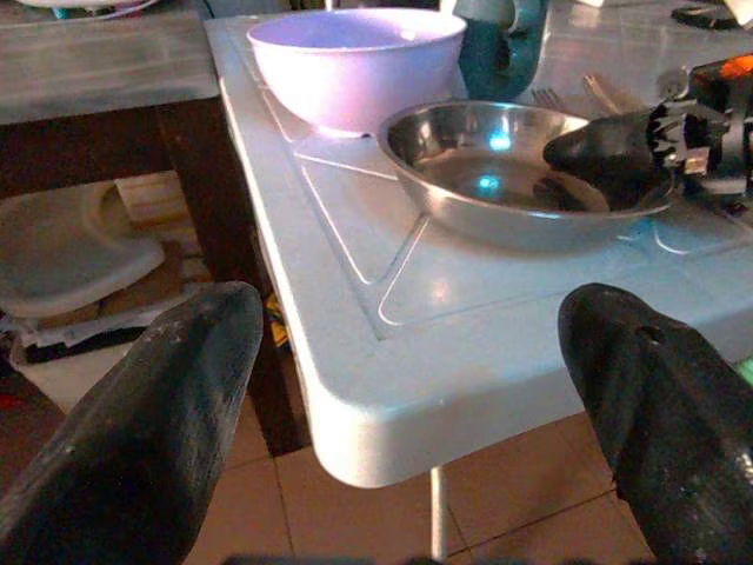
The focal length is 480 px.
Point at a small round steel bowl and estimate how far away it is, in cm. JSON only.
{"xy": [466, 158], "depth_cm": 29.0}
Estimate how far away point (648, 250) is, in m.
0.226
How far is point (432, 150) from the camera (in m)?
0.286
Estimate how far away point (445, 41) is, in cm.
27.6
